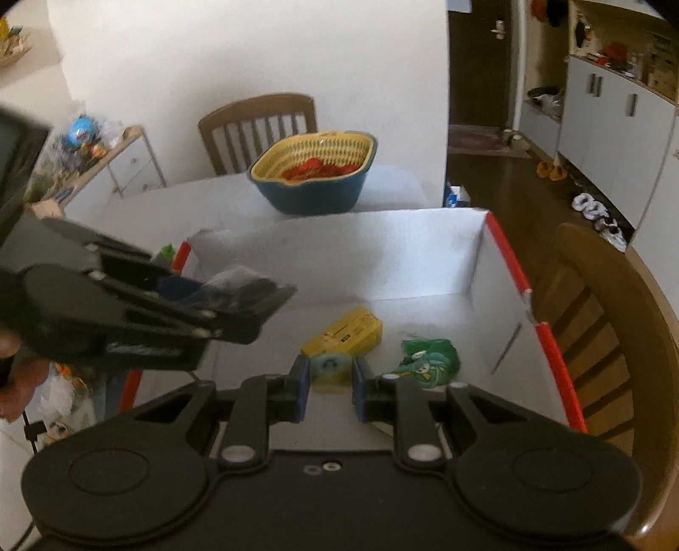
Question: I'd like to know how much farther the spot at pixel 475,45 is than the spot at pixel 315,35 from where the camera is. Use centimeters.
Answer: My estimate is 103.6 cm.

Question: What is the distance between the camera and the spot at pixel 169,74, in centimeters?
Answer: Depth: 93.4 cm.

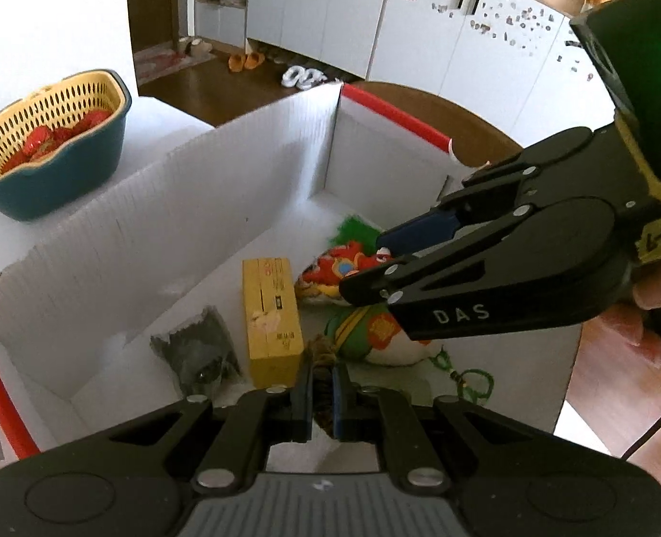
Question: I'd like to know how much farther the spot at pixel 160,318 is than the spot at pixel 179,188 from where the camera is. Use centimeters.
Answer: My estimate is 4.2 cm.

Question: What is the distance between the camera and the spot at pixel 297,450, in centimeters?
Answer: Depth: 19.1 cm.

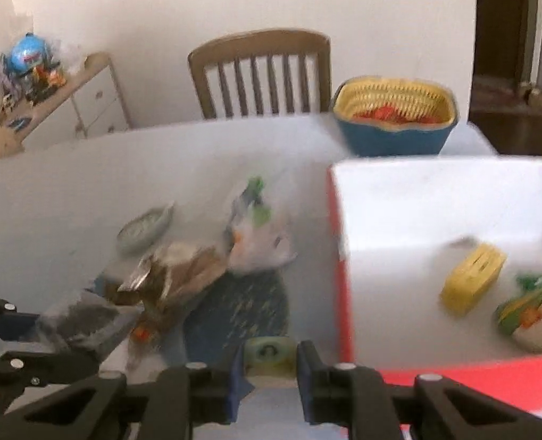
Question: I'd like to know how much farther the spot at pixel 119,30 is than the spot at pixel 243,281 from where the camera is. Use centimeters.
Answer: My estimate is 82.9 cm.

Question: What is the distance between the camera and the spot at pixel 457,429, in centimeters?
Answer: Depth: 6.0 cm.

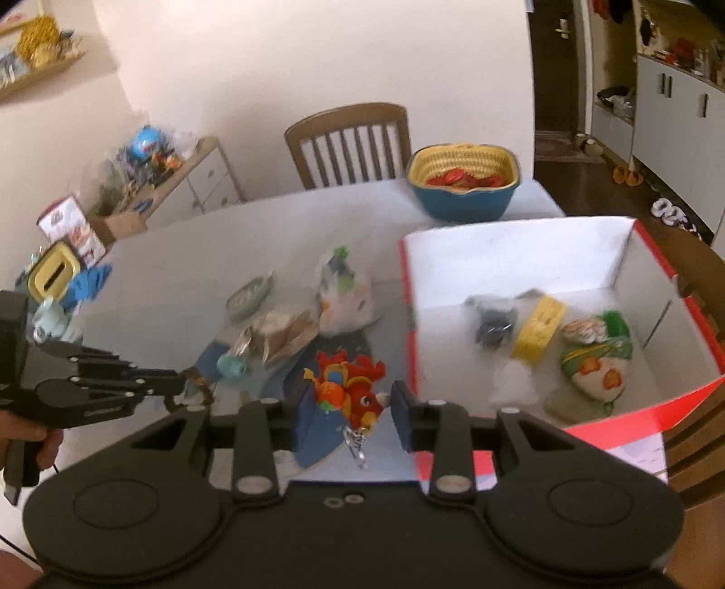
Question: What is the distance between the camera and the spot at pixel 463,86, in centimeters?
Answer: Depth: 101.6 cm.

